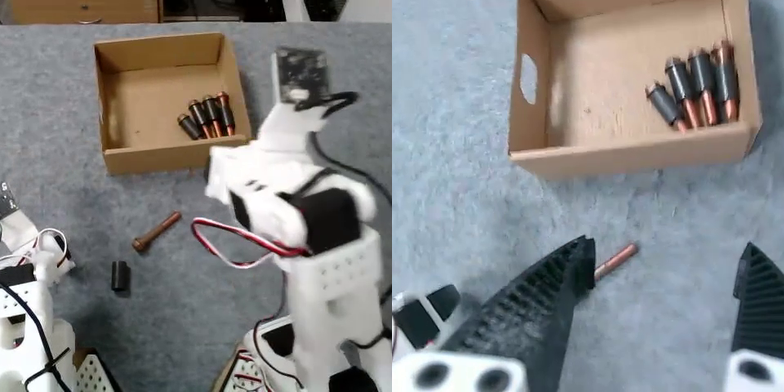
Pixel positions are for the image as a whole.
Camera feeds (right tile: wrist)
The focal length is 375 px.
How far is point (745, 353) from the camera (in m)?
0.08
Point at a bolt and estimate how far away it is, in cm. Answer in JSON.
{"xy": [614, 260], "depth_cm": 31.4}
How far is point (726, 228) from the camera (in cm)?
29.8
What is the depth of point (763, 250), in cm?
28.7
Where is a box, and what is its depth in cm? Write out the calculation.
Position in the image: (626, 156)
Edge pixels: (512, 86), (756, 86)
Span in pixels = 756 − 512 = 244 px
True span ≈ 20.1 cm
Depth = focal length × true span / span in pixels = 375 × 20.1 / 244 = 30.9 cm
